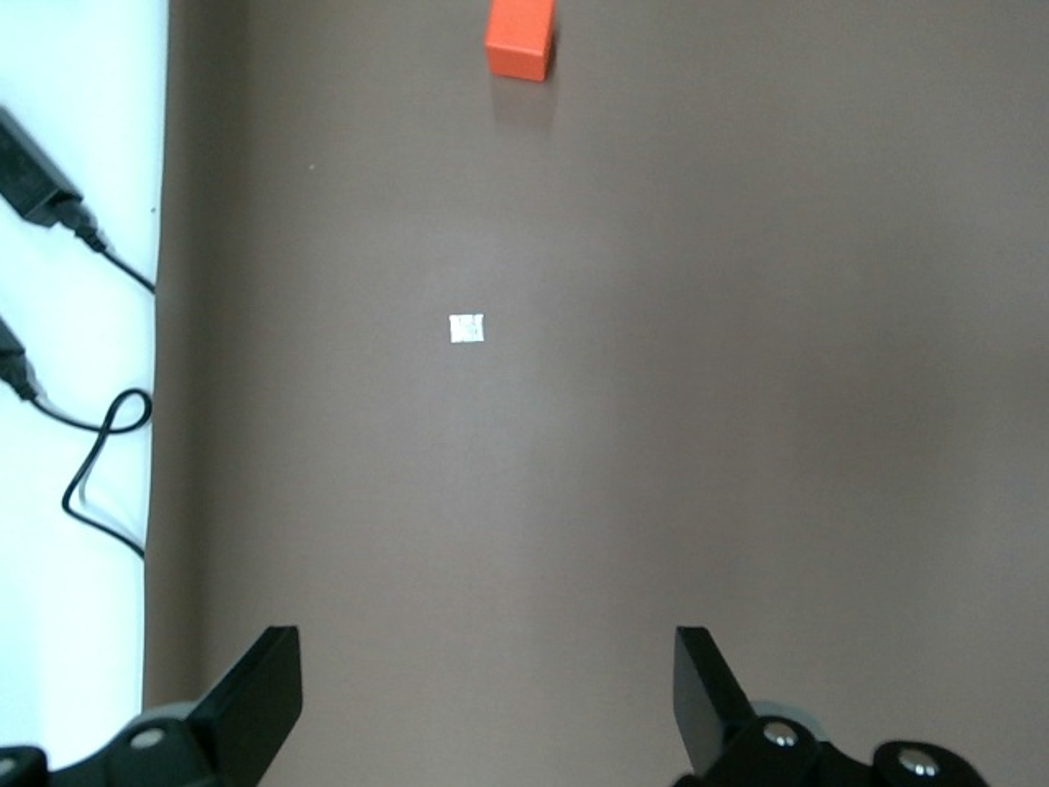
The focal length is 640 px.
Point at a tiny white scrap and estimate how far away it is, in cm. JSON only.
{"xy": [467, 327], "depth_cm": 56.8}
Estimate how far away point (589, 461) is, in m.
0.571
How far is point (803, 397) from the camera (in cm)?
56.6
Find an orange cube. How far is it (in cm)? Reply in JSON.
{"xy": [520, 38], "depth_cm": 50.7}
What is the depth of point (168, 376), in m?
0.567
